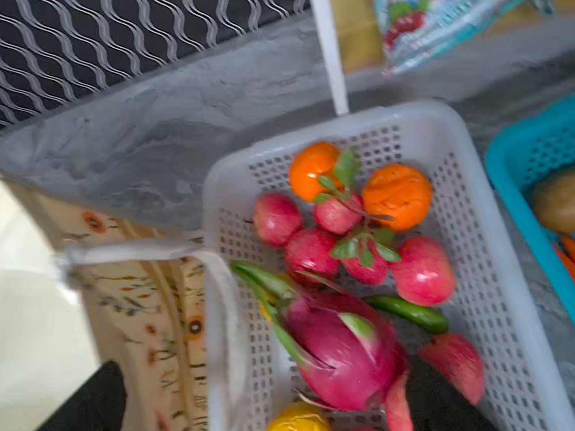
[request] Is a small rightward camera yaw a good way to centre the white basket at pixel (413, 133)?
[reply] Yes.
[request] Which thirds line would the white basket at pixel (413, 133) have to cross the centre of the frame to reach: left or right?
[reply] Left.
